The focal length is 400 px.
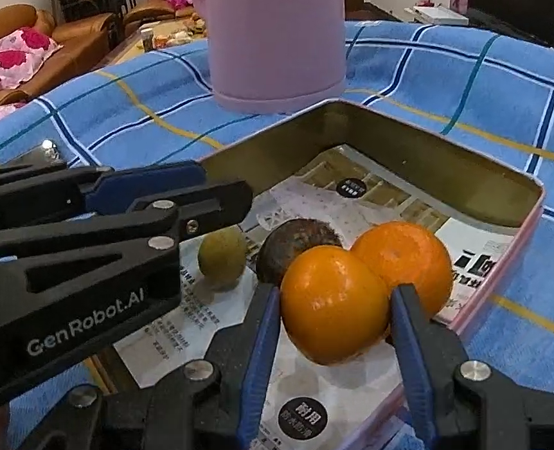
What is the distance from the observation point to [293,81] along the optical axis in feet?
1.085

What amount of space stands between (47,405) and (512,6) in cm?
208.6

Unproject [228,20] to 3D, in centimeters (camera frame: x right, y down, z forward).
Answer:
(-4.7, -17.6, 31.0)

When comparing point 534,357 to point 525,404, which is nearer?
point 525,404

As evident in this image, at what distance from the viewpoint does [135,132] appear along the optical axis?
1.087 ft

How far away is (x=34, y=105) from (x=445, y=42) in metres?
0.430

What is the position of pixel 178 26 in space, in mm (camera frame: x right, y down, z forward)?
(-578, -1082, 1953)

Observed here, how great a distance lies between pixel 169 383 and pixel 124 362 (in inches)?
4.01

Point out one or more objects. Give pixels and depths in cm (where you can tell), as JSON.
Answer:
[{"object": "small yellow-green fruit", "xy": [222, 256], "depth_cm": 18.2}, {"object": "paper-lined metal tray", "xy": [431, 150], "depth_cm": 21.2}, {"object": "orange", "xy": [405, 262], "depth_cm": 15.0}, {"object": "dark brown fruit", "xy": [293, 249]}]

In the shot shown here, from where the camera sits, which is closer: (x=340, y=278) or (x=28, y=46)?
(x=340, y=278)

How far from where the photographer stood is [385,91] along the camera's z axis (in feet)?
1.169

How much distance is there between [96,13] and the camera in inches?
122.69

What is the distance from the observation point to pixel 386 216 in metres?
0.224

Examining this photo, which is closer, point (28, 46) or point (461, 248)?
point (461, 248)

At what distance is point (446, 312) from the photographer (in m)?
0.160

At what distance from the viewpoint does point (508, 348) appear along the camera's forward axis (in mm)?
151

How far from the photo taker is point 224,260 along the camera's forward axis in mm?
183

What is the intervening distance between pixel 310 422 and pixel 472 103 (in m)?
0.291
